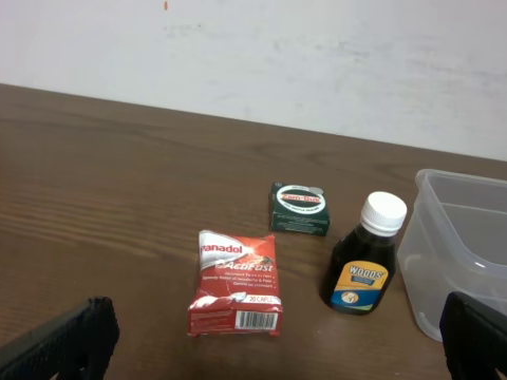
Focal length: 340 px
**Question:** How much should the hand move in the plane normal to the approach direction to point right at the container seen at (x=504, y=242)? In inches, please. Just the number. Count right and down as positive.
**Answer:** 9.8, 5.4

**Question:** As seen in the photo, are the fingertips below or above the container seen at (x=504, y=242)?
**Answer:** below

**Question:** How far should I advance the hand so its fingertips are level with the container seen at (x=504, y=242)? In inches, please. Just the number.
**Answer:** 9.1

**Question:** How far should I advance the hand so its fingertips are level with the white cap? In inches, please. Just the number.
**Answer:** 5.4

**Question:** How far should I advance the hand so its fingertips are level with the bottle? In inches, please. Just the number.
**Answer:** 5.5

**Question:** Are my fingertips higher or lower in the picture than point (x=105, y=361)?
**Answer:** higher

